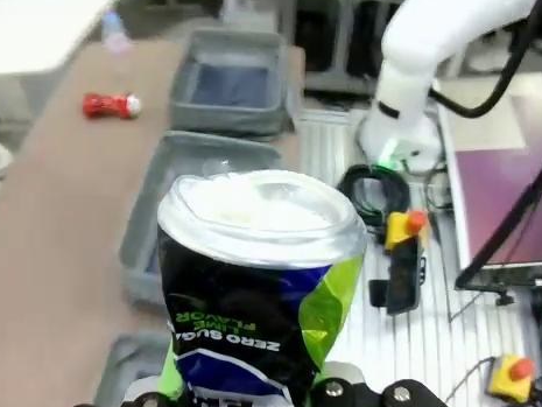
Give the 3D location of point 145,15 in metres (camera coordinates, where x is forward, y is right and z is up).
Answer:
(2.873, -0.912, 1.428)

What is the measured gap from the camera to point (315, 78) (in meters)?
2.195

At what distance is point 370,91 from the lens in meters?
2.228

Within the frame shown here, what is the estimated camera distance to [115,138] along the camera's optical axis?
2.709 ft

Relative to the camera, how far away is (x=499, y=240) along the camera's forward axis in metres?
0.578

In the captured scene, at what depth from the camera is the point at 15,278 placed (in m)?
0.625

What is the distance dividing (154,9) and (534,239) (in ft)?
9.901

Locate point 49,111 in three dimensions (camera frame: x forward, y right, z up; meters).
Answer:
(0.877, -0.510, 0.224)

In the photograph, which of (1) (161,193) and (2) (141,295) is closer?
(2) (141,295)

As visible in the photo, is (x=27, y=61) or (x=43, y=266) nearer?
(x=43, y=266)

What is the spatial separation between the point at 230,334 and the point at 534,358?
0.889m

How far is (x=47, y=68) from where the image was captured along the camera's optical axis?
39.63 inches

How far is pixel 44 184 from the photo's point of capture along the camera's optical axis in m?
0.746

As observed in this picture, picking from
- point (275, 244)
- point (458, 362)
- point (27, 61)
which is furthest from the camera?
point (27, 61)

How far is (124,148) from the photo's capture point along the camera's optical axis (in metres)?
0.810

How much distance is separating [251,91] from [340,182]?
282 millimetres

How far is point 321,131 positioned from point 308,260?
1000 millimetres

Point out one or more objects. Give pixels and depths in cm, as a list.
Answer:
- crushed black can (255, 323): 9.5 cm
